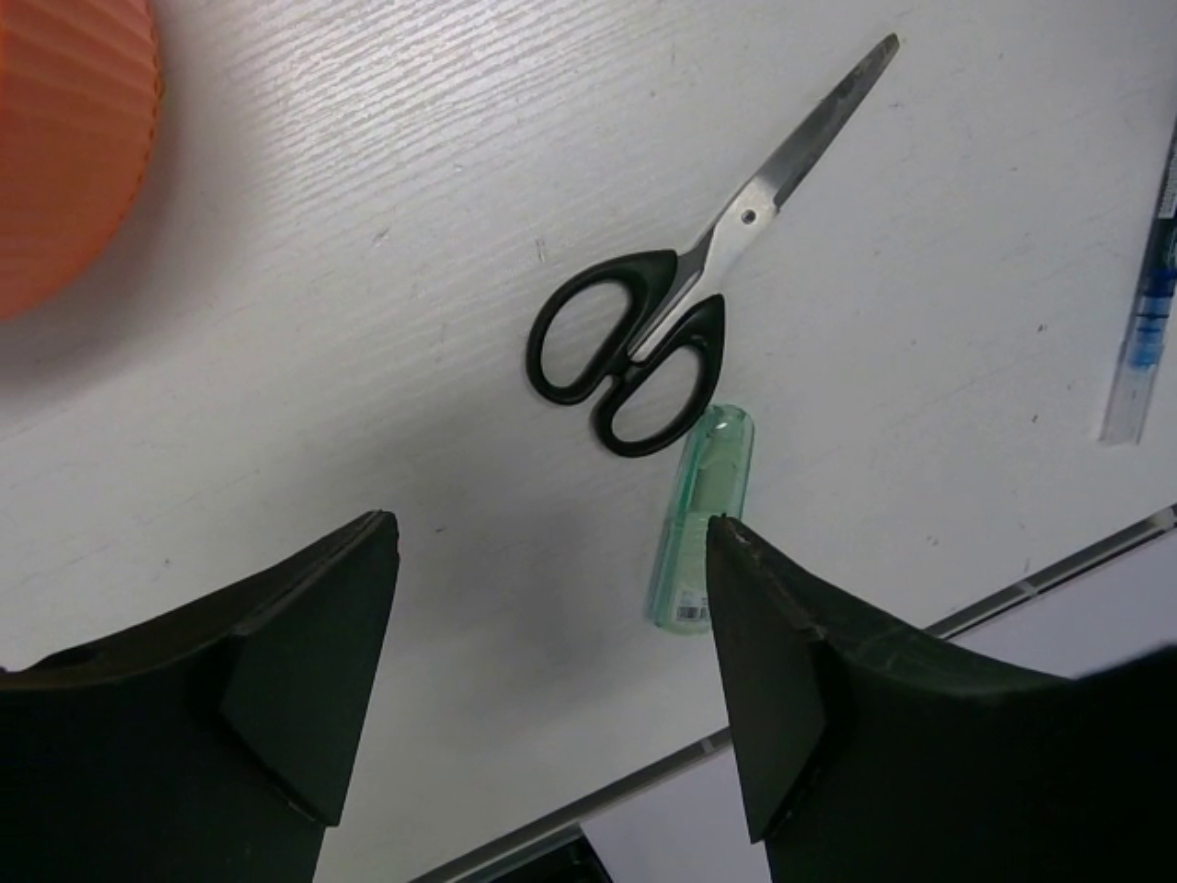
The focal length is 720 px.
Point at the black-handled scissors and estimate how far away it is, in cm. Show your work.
Position in the image: (675, 302)
Edges: (608, 378), (868, 53)
Apparent span = sqrt((868 - 608)^2 + (378 - 53)^2) = 416 px
Physical span: about 13.1 cm
Distance = focal length * physical span / apparent span = 720 * 13.1 / 416 = 22.7 cm
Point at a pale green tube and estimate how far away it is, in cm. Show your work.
Position in the image: (718, 455)
Edges: (674, 632), (731, 407)
Apparent span = sqrt((731 - 674)^2 + (632 - 407)^2) = 232 px
Physical span: about 8.4 cm
Distance = focal length * physical span / apparent span = 720 * 8.4 / 232 = 26.1 cm
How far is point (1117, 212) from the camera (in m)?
0.256
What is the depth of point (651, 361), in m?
0.238
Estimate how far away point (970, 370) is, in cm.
26.5
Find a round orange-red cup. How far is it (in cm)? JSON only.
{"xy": [79, 59], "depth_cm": 13.9}
